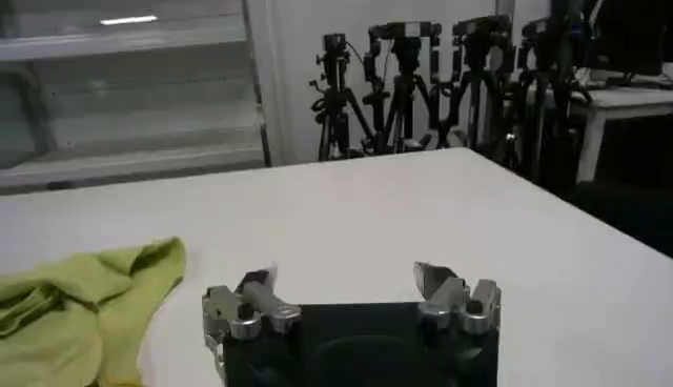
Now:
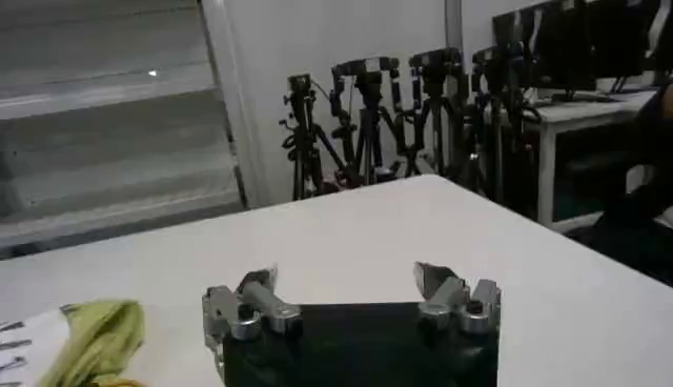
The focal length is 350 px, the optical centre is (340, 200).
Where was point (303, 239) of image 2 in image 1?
[321, 201]
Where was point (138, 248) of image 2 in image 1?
[158, 195]
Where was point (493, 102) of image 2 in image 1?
[539, 81]
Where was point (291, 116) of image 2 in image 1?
[323, 77]
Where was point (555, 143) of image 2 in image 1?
[603, 130]
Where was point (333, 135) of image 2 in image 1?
[364, 101]
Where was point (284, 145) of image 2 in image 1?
[313, 107]
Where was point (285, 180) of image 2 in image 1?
[311, 143]
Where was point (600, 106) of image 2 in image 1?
[662, 94]
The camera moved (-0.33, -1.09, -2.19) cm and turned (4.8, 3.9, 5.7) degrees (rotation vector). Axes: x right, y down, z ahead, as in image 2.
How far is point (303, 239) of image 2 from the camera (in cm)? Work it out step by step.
Match in image 1: (321, 201)
Lens distortion: small
Without the rotation = (321, 201) rotated by (-4.8, -3.9, -5.7) degrees = (299, 234)
Parallax in y = 234 - 239 = -5 px, too small to triangulate
Depth by eye ≈ 56.8 cm
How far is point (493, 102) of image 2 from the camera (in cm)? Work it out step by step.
Match in image 1: (539, 81)
Lens distortion: small
Without the rotation = (539, 81) rotated by (-4.8, -3.9, -5.7) degrees = (494, 100)
Parallax in y = 100 - 102 = -2 px, too small to triangulate
Depth by eye ≈ 136.9 cm
